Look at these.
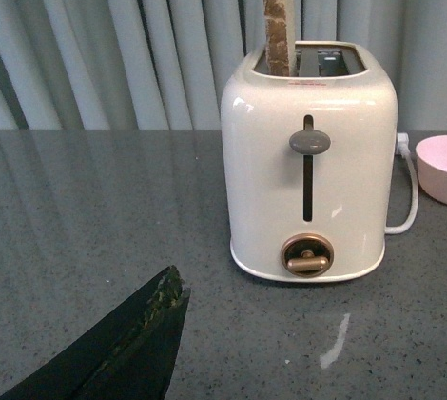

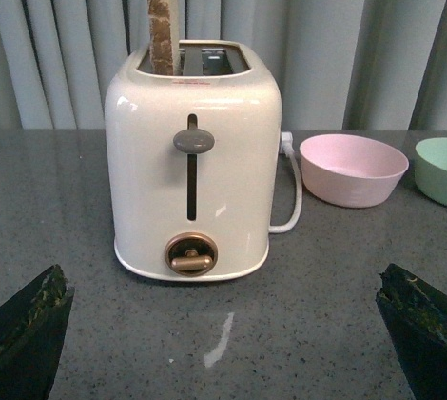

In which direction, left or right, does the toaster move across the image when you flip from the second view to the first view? right
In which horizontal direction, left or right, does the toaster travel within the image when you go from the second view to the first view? right
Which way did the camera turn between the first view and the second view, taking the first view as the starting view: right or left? right
